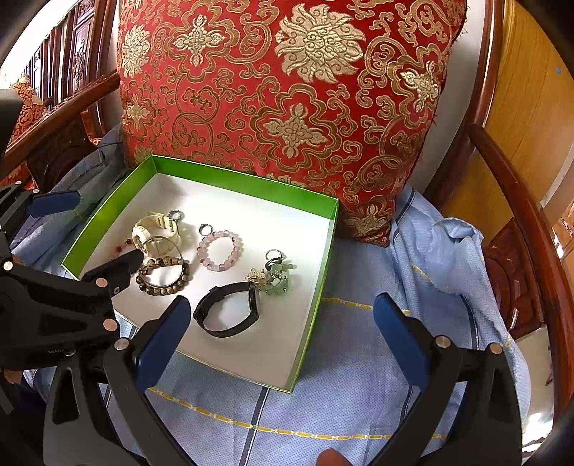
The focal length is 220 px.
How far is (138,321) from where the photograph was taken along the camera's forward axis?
7.88 inches

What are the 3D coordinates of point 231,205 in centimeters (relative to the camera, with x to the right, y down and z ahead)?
(-7.2, -3.8, 29.5)

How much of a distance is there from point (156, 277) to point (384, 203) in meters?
0.299

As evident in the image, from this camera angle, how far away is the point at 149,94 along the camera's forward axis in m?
0.195

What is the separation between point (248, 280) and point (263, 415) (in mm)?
154

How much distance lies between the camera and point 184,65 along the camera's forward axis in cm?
16.3

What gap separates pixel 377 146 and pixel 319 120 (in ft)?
0.202

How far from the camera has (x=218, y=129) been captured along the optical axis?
0.705ft

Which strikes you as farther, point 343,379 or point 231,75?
point 343,379

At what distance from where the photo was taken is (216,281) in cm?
24.8

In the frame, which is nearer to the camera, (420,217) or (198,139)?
(198,139)

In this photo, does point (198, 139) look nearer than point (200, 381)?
No

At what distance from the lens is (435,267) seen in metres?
0.275

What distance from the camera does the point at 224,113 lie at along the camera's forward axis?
199 mm

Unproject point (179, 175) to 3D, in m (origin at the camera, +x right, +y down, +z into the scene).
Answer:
(-0.153, -0.084, 0.289)

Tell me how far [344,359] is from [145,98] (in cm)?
39.3

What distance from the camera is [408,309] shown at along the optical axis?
22.8 cm
